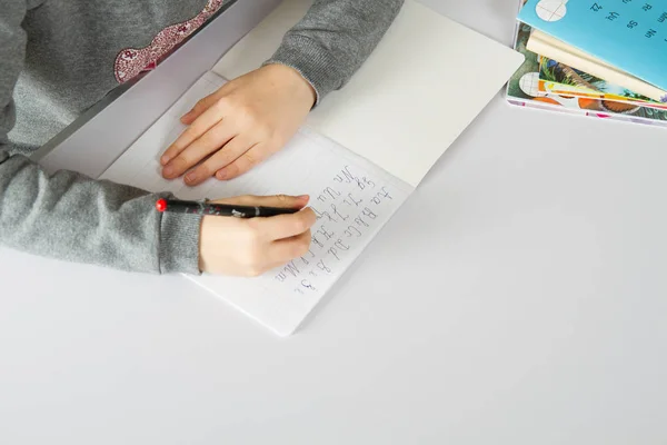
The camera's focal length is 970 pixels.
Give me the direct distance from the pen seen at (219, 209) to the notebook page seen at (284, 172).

Around 9.1 cm, point to point.

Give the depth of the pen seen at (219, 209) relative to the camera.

77.9 cm, roughly.

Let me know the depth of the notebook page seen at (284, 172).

I'd estimate 84.9 cm.

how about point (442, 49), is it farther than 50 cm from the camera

yes

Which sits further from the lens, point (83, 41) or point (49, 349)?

Looks like point (83, 41).

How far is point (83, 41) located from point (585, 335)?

Around 51.1 cm, point to point.

